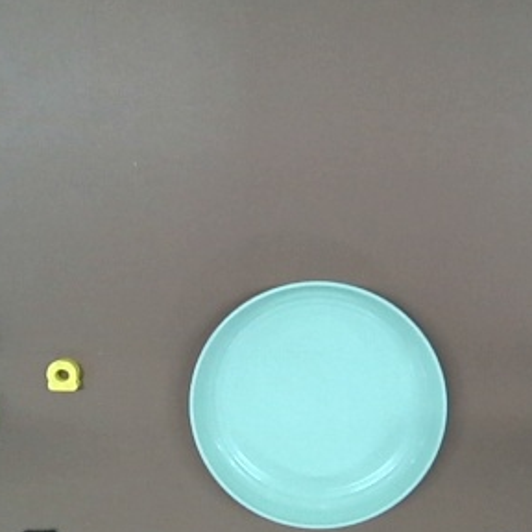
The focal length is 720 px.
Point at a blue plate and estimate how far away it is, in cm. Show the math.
Position in the image: (316, 399)
Edges: (191, 405), (446, 405)
Size in pixels = 446 - 191 = 255 px
Actual size: about 19.8 cm
Depth = focal length * actual size / size in pixels = 720 * 19.8 / 255 = 55.9 cm
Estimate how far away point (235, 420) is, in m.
0.574
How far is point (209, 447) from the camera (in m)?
0.564
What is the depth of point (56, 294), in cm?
56.8
